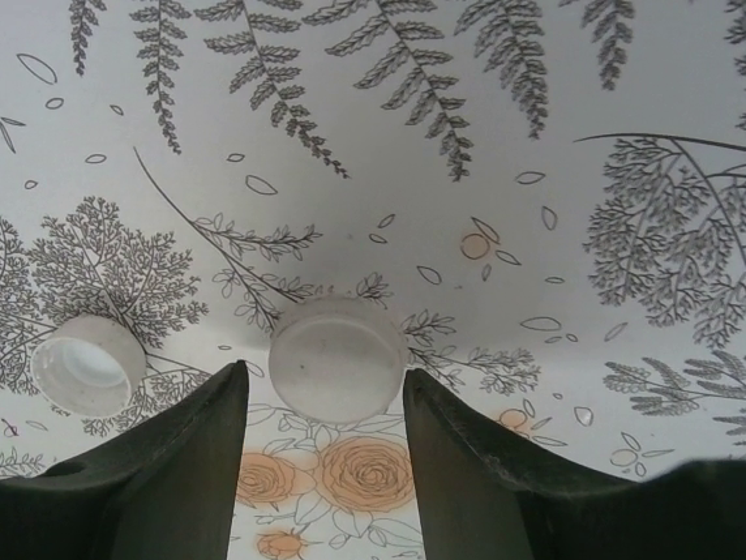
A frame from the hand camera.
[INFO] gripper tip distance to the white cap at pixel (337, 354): 1.1 centimetres
